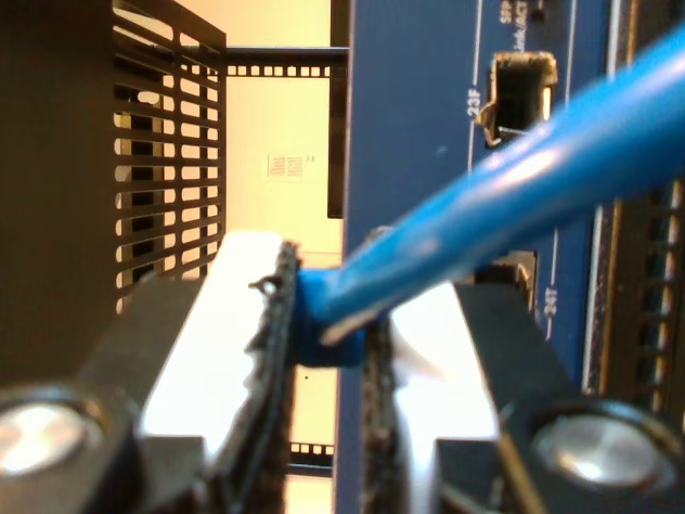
[request] Say the depth of the point at (3, 63).
[reply] Along the camera's viewing axis, the point at (3, 63) is 0.266 meters out.
[request] Which lies at a shorter distance from the camera: the point at (51, 68) or the point at (137, 112)?
[reply] Comparing how far the point at (51, 68) and the point at (137, 112) are from the camera, the nearer is the point at (51, 68).
[request] Using depth, how far is the point at (140, 80) from the point at (3, 63)?
[reply] The distance from the point at (140, 80) to the point at (3, 63) is 0.131 meters.
[request] Would the point at (51, 334) be more than 0.79 meters from the camera in this shot? Write 1 for yes and 0 for no.
[reply] 0
